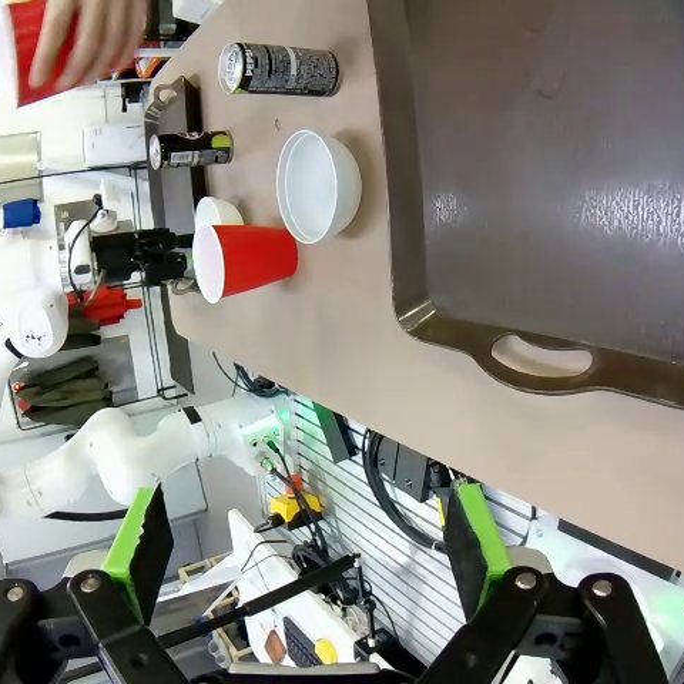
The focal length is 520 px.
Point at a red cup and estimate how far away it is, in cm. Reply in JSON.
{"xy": [238, 260], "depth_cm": 57.0}
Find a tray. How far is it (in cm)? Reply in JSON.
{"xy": [560, 170], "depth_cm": 29.5}
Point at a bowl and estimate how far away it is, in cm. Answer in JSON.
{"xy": [319, 185], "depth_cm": 53.8}
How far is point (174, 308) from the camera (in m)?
1.15
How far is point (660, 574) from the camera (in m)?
0.39
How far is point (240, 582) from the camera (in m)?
1.25
